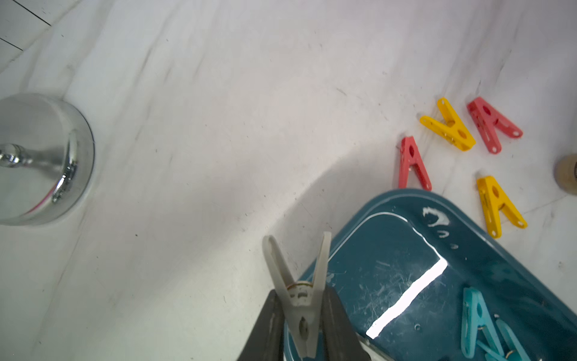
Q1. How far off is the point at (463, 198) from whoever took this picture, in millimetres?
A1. about 200 millimetres

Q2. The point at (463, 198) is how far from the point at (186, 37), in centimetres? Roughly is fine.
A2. about 34 centimetres

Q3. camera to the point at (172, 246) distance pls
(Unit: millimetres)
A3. about 218 millimetres

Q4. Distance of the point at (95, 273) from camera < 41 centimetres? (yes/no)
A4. yes

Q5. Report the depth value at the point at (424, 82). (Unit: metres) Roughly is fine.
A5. about 0.21 metres

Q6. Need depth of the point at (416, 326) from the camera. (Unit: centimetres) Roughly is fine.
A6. about 19 centimetres

